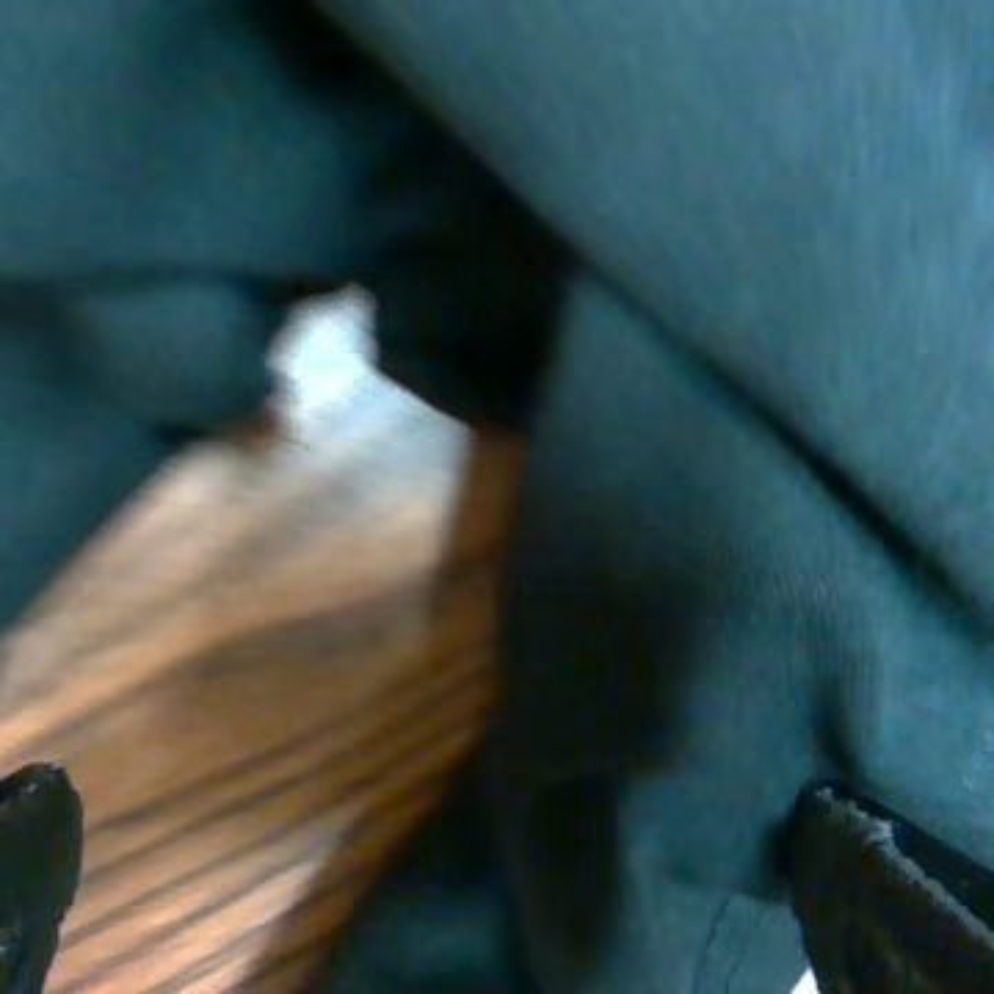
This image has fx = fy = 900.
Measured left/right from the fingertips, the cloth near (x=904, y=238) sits 4.7 cm right.
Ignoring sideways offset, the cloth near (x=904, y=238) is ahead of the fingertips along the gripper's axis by 2.2 cm.
